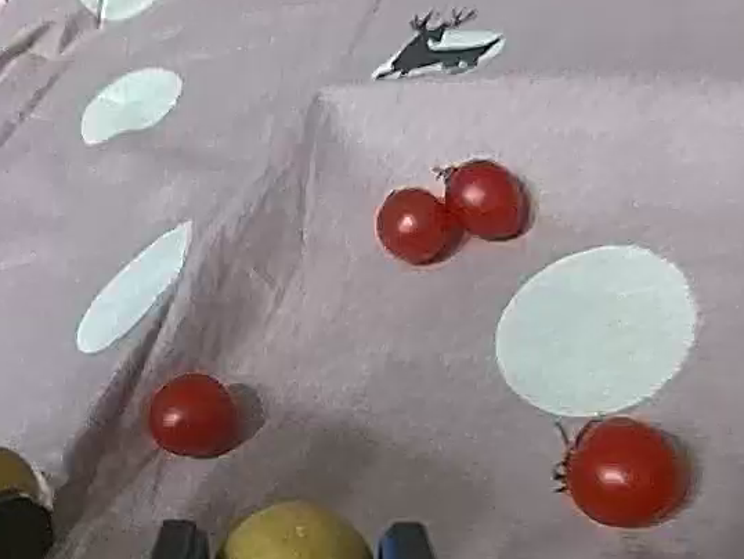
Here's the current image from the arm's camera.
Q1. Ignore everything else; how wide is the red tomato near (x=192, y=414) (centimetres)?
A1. 3.1 cm

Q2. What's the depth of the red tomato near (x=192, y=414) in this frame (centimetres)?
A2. 28.9 cm

